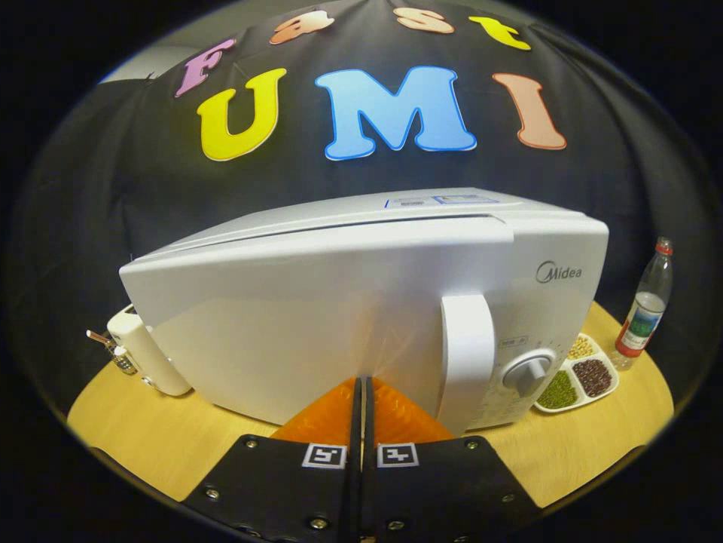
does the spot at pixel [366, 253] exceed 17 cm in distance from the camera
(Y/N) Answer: N
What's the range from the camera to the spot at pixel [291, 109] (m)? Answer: 0.451
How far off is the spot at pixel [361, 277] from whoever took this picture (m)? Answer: 0.106
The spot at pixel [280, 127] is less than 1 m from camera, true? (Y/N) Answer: Y
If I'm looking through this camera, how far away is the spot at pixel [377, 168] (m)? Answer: 0.491
